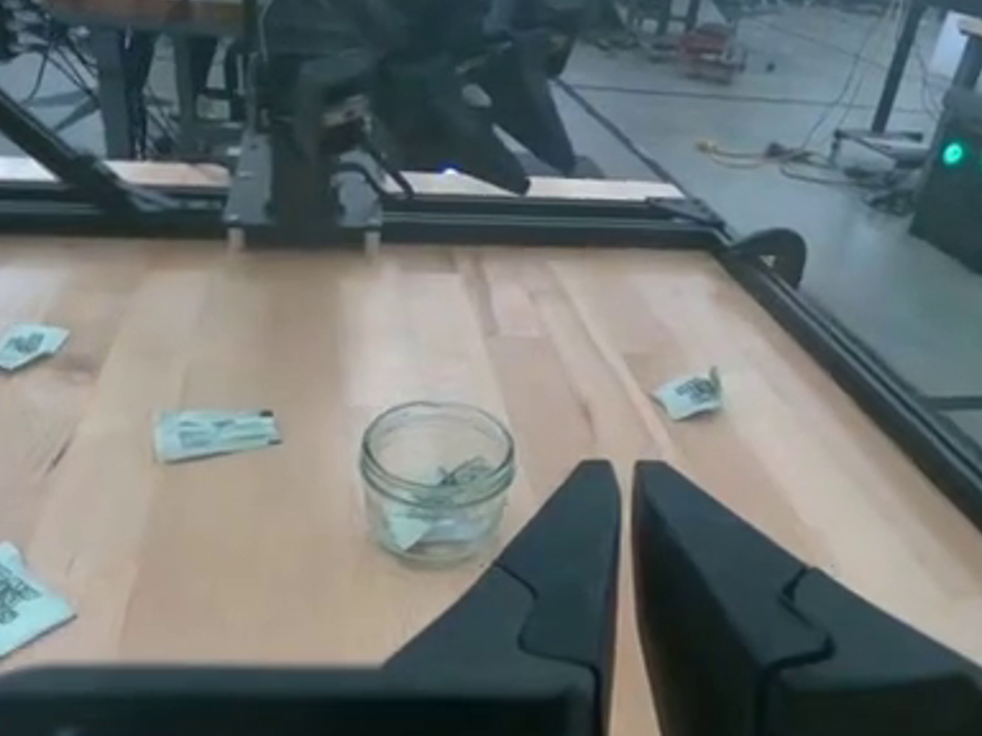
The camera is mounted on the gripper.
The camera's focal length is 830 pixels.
(1) the jar less than 200mm from the end effector fingertips
Solution: No
